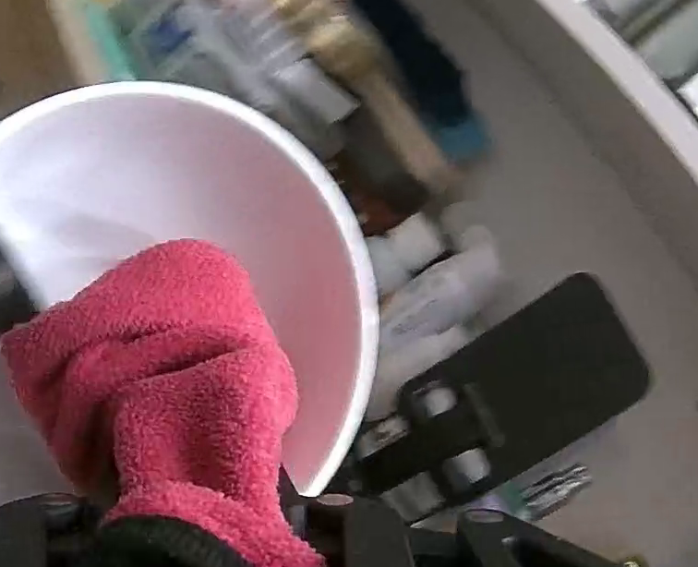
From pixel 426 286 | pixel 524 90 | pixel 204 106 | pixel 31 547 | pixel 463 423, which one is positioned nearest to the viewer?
pixel 31 547

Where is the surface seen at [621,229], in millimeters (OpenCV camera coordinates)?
(191, -38, 450)

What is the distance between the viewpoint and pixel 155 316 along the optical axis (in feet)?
0.431

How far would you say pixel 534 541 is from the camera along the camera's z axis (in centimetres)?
8.7

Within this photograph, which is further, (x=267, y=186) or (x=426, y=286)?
(x=426, y=286)

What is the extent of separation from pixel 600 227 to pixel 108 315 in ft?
1.306

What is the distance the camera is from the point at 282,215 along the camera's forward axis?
0.189 meters

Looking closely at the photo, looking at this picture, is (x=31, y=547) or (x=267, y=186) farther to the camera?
(x=267, y=186)

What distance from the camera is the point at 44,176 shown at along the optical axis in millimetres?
165

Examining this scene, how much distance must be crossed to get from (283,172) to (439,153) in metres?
0.287

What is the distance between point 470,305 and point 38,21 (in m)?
0.318

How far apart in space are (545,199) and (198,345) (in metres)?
0.394

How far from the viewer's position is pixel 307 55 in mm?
392

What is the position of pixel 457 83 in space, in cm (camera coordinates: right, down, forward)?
(8.0, -13.9, 46.9)

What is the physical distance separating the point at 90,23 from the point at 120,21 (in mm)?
37

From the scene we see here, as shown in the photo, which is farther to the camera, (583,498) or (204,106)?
(583,498)

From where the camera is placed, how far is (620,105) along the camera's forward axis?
0.310 m

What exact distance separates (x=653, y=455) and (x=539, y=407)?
0.501ft

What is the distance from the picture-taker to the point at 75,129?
0.161 meters

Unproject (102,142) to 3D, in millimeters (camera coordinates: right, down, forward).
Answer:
(-63, -38, 169)

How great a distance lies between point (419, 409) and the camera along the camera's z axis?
33.4cm

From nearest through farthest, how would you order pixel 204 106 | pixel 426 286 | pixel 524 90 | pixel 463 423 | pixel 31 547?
pixel 31 547 < pixel 204 106 < pixel 463 423 < pixel 426 286 < pixel 524 90

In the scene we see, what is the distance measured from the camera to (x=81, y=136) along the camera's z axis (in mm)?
164
